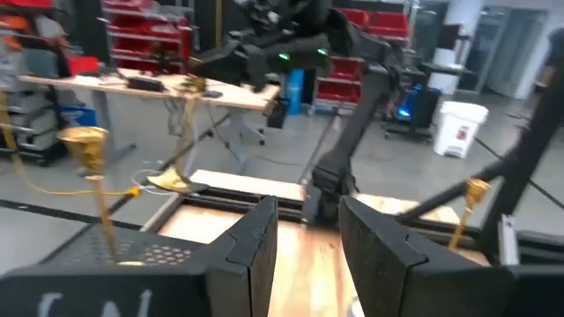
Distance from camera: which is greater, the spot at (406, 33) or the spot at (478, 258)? the spot at (406, 33)
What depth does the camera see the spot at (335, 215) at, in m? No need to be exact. around 0.7 metres
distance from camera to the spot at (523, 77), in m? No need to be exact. around 4.9 metres
